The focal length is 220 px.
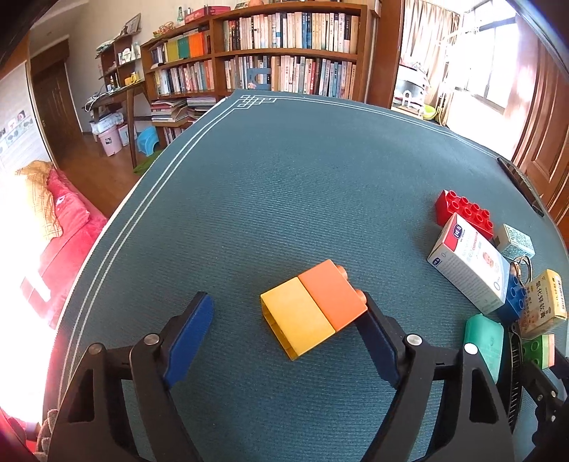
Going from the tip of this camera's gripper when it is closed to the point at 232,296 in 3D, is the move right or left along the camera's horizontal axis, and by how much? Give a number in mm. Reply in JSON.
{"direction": "left", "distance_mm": 29}

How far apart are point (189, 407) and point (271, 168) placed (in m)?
0.202

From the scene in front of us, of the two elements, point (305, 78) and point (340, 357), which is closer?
point (340, 357)

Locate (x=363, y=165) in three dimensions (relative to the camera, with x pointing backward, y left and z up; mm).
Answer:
(-211, -87, 76)

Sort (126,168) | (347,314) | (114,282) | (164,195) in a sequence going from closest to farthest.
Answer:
1. (347,314)
2. (114,282)
3. (164,195)
4. (126,168)

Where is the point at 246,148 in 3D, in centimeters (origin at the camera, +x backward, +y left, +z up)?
(-22.9, 3.9, 10.0)

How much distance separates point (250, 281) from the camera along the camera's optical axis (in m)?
0.133

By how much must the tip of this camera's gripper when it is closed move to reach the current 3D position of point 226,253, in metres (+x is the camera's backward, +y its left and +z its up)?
(-0.014, 0.037, 0.024)

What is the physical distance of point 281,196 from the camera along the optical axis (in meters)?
0.179

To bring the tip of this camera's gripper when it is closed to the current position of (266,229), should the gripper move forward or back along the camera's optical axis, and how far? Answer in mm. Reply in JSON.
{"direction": "forward", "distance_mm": 27}

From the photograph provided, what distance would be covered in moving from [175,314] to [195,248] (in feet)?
0.163

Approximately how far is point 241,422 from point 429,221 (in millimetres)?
205

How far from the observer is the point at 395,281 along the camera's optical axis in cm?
13.0

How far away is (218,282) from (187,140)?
8.28 inches

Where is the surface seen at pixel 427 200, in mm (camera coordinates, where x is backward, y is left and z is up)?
(-180, -146, 36)

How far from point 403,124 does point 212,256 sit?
14.72 inches

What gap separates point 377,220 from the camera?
16.3 cm

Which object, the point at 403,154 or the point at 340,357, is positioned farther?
the point at 403,154

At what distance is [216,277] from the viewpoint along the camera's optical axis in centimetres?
13.4

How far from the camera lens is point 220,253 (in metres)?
0.145

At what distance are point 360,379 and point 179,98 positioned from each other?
177.2 centimetres

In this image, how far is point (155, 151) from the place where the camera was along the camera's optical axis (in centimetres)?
168.2

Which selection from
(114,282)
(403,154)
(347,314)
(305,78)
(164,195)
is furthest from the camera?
(305,78)

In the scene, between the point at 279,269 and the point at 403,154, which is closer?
the point at 279,269

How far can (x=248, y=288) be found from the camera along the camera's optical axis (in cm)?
13.0

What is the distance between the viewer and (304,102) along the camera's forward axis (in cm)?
33.8

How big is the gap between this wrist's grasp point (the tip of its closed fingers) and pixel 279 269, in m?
0.016
